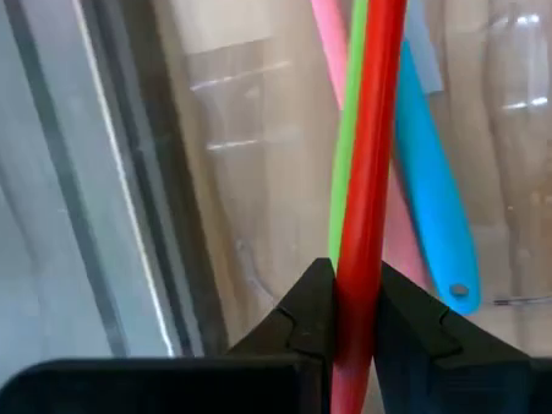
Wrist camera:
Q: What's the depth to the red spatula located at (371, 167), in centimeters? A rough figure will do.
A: I'd estimate 8 cm.
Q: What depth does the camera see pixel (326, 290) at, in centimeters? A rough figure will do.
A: Approximately 8 cm.
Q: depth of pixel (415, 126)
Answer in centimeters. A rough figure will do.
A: I'd say 13 cm.
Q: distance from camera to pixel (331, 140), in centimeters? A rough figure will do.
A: About 15 cm from the camera.
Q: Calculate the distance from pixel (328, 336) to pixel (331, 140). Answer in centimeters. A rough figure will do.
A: They're about 10 cm apart.
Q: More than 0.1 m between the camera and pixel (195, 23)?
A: yes
